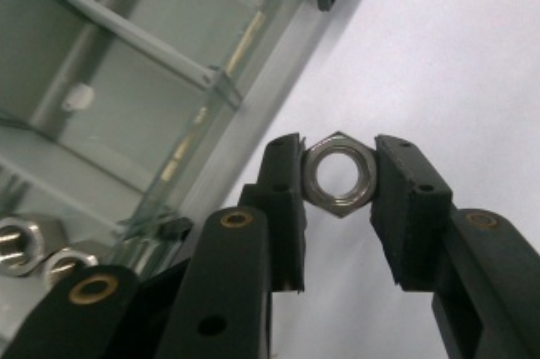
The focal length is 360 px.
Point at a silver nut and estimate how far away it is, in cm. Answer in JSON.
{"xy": [340, 204], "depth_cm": 10.3}
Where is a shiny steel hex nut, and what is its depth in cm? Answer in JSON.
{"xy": [84, 254], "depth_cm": 12.7}
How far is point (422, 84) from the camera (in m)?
0.139
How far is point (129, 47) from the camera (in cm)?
13.5
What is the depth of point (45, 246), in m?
0.128
